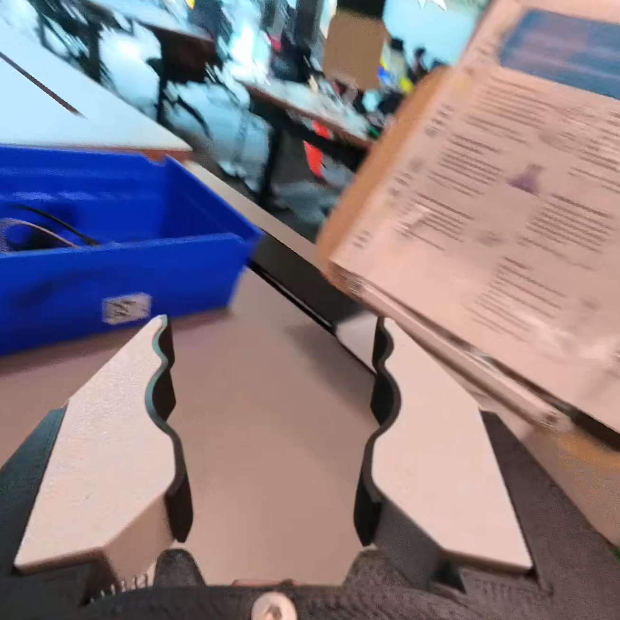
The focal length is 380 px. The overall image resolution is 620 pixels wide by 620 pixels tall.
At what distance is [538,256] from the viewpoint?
347 mm

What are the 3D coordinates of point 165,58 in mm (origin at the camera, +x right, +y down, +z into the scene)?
(-1172, -1955, 3162)

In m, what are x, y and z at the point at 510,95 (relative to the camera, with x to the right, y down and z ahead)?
(0.169, -0.182, 0.376)

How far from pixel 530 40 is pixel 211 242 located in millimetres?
327

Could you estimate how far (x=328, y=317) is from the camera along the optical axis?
20.62 inches

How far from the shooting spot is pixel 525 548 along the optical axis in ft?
0.201

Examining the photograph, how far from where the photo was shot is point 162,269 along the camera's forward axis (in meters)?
0.356

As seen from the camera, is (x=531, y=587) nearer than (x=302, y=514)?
Yes

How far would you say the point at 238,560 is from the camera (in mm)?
236

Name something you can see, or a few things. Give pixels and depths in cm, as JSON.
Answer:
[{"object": "blue plastic bin", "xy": [64, 289], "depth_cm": 29.8}]

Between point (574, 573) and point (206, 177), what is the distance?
851mm

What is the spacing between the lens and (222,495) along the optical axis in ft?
0.881

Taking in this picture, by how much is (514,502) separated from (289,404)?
31.2 centimetres

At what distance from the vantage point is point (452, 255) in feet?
1.214

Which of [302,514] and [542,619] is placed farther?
[302,514]

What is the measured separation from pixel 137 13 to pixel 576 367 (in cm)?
364.8

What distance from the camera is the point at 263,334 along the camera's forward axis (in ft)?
1.462
